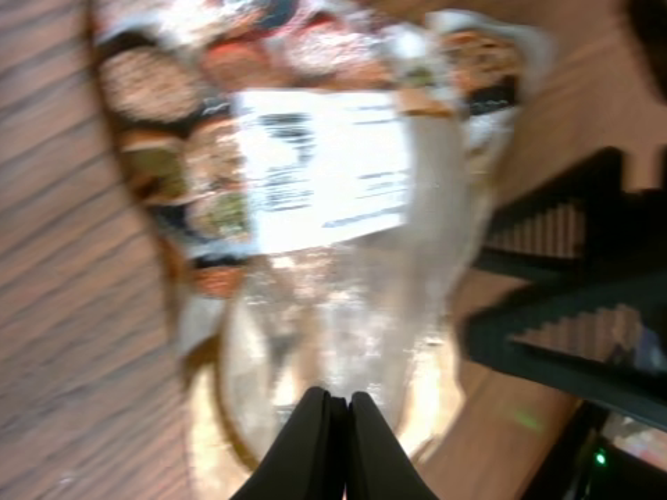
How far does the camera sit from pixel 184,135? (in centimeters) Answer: Close to 9.8 centimeters.
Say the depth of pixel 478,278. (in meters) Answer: It's roughly 0.246 meters from the lens.
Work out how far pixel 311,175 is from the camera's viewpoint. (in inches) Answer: That's 4.4 inches.
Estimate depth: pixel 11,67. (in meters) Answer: Roughly 0.093 meters from the viewpoint.
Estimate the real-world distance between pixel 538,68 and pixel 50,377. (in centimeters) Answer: About 25.4 centimeters.
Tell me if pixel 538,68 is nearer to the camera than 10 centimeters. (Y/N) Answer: N.
